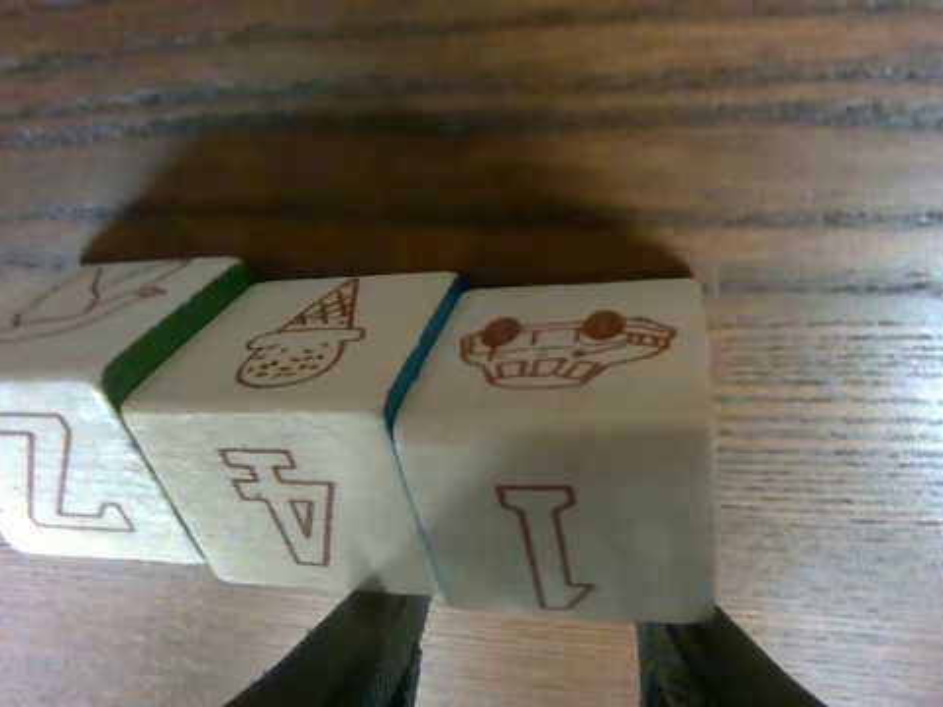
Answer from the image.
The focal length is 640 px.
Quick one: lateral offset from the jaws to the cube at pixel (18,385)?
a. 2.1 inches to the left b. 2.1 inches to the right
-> a
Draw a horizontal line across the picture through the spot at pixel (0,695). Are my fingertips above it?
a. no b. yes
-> b
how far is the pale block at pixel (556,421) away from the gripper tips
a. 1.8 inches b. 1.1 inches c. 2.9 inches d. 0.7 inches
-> a
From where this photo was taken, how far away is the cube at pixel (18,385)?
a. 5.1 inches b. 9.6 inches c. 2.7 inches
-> c
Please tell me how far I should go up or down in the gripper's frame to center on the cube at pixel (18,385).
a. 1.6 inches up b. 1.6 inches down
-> a
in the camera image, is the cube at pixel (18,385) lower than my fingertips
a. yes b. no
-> b
